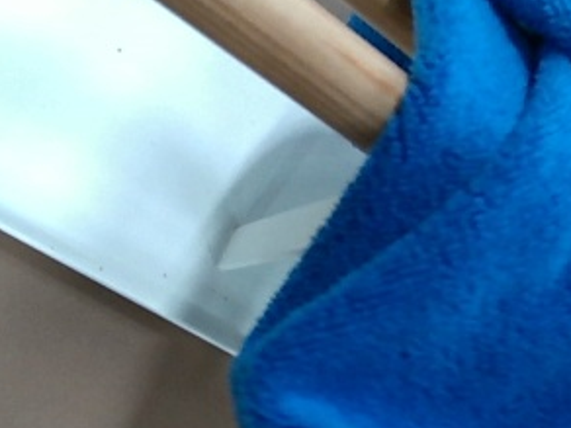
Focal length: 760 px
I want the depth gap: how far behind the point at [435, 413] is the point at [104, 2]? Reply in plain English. Just about 130 mm.
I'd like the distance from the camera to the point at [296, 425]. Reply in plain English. Around 112 mm.
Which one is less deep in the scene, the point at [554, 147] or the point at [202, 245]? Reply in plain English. The point at [554, 147] is the nearer one.
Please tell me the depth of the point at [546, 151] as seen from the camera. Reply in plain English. It's 118 mm away.
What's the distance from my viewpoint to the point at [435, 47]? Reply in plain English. I'd estimate 129 mm.
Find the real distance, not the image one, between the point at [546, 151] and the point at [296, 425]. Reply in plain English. Best guess: 57 mm.
